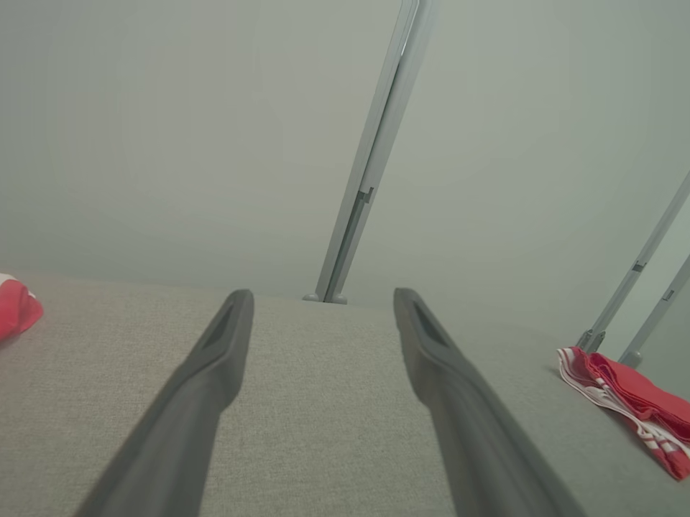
**Question:** How far are the surface at 118,96 and the surface at 351,332 from each other? Answer in a sentence.
**Answer:** The distance of the surface at 118,96 from the surface at 351,332 is about 19.7 inches.

**Question:** Please tell me the depth of the surface at 305,207 as seen from the camera. Answer in a sentence.
**Answer:** The camera sees the surface at 305,207 at a depth of 27.6 inches.

**Question:** Which is nearest the camera out of the surface at 351,332 and the surface at 333,61? Answer in a sentence.
**Answer:** Between the surface at 351,332 and the surface at 333,61, the one more in the foreground is the surface at 351,332.

**Question:** Please estimate how far the surface at 333,61 lies from the surface at 305,207. Answer in a sentence.
**Answer:** The real-world distance between the surface at 333,61 and the surface at 305,207 is approximately 10.2 inches.

**Question:** From this vantage point, how far off is the surface at 397,40? Answer in a sentence.
**Answer:** The distance between the camera and the surface at 397,40 comes out to 25.5 inches.

**Question:** Between the surface at 259,52 and the surface at 397,40, what's the distance? Answer in a sentence.
**Answer:** The segment joining the surface at 259,52 and the surface at 397,40 has a length of 9.9 inches.

